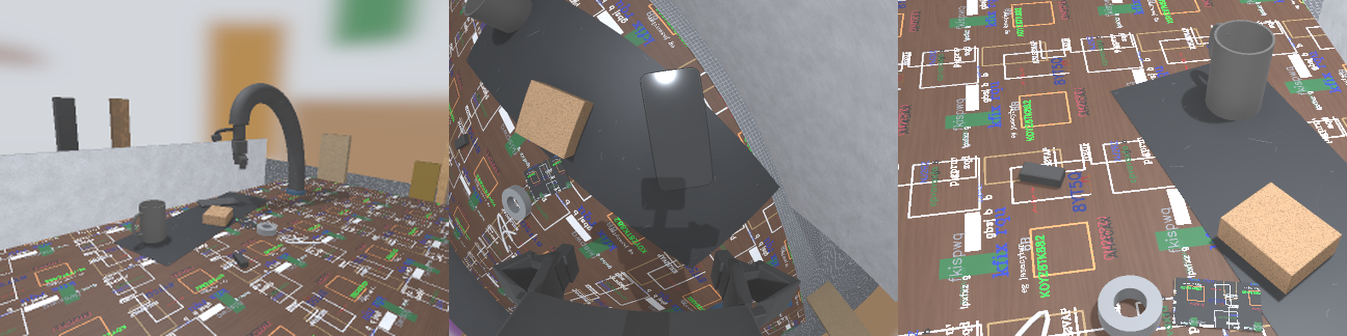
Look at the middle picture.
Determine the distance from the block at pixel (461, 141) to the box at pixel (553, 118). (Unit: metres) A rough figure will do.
0.27
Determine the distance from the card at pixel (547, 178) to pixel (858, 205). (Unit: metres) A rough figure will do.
0.79
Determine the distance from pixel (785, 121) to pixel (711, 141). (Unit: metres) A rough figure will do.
0.54
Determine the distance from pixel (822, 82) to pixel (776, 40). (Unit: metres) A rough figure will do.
0.17
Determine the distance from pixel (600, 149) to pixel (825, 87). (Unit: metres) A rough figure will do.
0.51
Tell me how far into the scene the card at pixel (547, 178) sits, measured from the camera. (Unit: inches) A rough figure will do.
10
